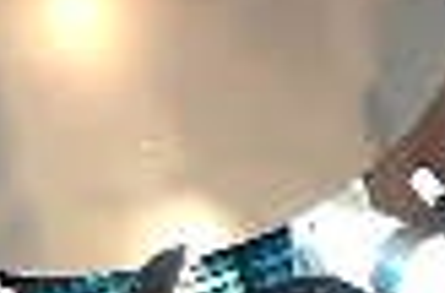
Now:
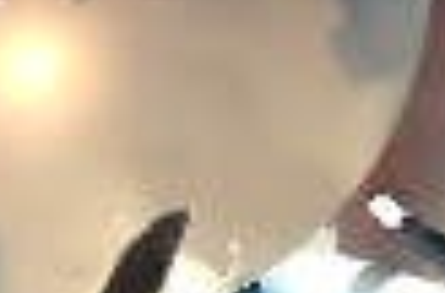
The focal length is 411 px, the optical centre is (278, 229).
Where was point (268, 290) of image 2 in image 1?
[297, 240]
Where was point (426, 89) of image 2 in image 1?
out of view
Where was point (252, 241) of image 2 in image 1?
[285, 195]
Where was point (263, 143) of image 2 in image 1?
[303, 79]
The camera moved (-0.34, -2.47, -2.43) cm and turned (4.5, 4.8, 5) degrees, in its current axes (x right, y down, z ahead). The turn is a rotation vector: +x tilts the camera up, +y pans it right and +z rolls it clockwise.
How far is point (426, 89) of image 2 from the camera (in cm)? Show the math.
Match in image 1: out of view, so can't triangulate
Depth by eye ~ 182.4 cm
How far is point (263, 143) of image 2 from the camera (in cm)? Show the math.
Match in image 1: (303, 79)
Lens distortion: too large to triangulate
Depth by eye ~ 40.5 cm
